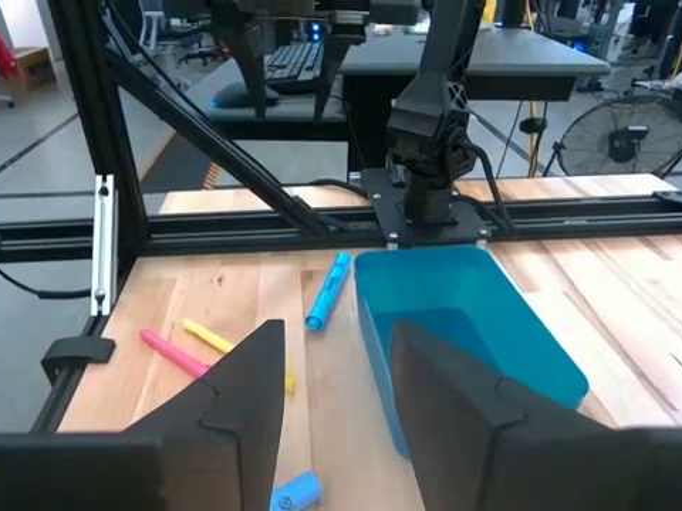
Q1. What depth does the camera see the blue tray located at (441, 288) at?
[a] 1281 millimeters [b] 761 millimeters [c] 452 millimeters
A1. c

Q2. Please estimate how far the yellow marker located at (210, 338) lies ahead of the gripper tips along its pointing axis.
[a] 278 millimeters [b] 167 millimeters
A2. a

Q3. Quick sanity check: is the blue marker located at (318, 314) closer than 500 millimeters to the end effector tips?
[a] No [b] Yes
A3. b

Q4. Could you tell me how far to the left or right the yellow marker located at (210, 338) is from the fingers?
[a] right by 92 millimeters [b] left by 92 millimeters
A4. b

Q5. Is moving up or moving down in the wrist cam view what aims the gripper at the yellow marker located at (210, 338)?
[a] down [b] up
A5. a

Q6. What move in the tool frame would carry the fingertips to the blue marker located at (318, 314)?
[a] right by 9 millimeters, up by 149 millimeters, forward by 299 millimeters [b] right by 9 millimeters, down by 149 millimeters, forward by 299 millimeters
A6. b

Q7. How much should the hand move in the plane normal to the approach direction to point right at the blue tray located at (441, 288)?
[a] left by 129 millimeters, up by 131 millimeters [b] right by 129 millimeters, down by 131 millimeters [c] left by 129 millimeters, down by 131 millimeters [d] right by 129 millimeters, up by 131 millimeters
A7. b

